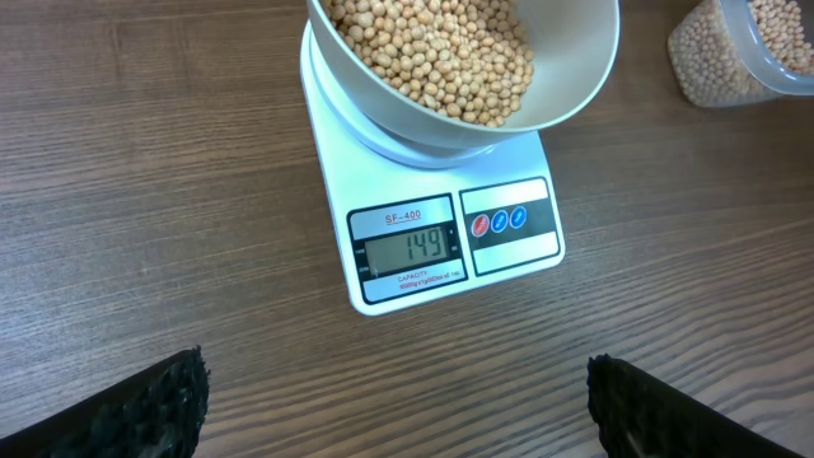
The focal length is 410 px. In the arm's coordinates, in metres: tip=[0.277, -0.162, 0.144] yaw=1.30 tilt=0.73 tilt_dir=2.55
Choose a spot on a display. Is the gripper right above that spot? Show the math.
Display: pixel (400, 252)
Spot straight below the gripper: (333, 346)
Offset right in the picture ≈ 0.035 m
Offset up in the picture ≈ 0.054 m
Picture right, in the arm's axes = (cos(yaw), sin(yaw)) = (cos(1.30), sin(1.30)) = (0.267, 0.964)
Picture up, in the arm's axes = (-sin(yaw), cos(yaw)) = (-0.964, 0.267)
Move = offset right * picture right + offset up * picture up = 0.035 * (0.267, 0.964) + 0.054 * (-0.964, 0.267) = (-0.043, 0.048) m
New position = tip + move = (0.277, -0.162) + (-0.043, 0.048) = (0.234, -0.114) m
Length of the move = sqrt((-0.043)^2 + 0.048^2) = 0.064 m
Lined up (within 0.02 m)? 0.064 >= 0.02, so no
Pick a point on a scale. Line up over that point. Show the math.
Scale: pixel (448, 228)
Spot straight below the gripper: (333, 346)
Offset right in the picture ≈ 0.065 m
Offset up in the picture ≈ 0.071 m
Picture right, in the arm's axes = (cos(yaw), sin(yaw)) = (cos(1.30), sin(1.30)) = (0.267, 0.964)
Picture up, in the arm's axes = (-sin(yaw), cos(yaw)) = (-0.964, 0.267)
Move = offset right * picture right + offset up * picture up = 0.065 * (0.267, 0.964) + 0.071 * (-0.964, 0.267) = (-0.051, 0.082) m
New position = tip + move = (0.277, -0.162) + (-0.051, 0.082) = (0.226, -0.080) m
Length of the move = sqrt((-0.051)^2 + 0.082^2) = 0.097 m
Already lined up (within 0.02 m)? 0.097 >= 0.02, so no
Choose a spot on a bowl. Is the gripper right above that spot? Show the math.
Bowl: pixel (572, 26)
Spot straight below the gripper: (333, 346)
Offset right in the picture ≈ 0.121 m
Offset up in the picture ≈ 0.182 m
Picture right, in the arm's axes = (cos(yaw), sin(yaw)) = (cos(1.30), sin(1.30)) = (0.267, 0.964)
Picture up, in the arm's axes = (-sin(yaw), cos(yaw)) = (-0.964, 0.267)
Move = offset right * picture right + offset up * picture up = 0.121 * (0.267, 0.964) + 0.182 * (-0.964, 0.267) = (-0.143, 0.165) m
New position = tip + move = (0.277, -0.162) + (-0.143, 0.165) = (0.134, 0.003) m
Length of the move = sqrt((-0.143)^2 + 0.165^2) = 0.218 m
Lined up (within 0.02 m)? 0.218 >= 0.02, so no
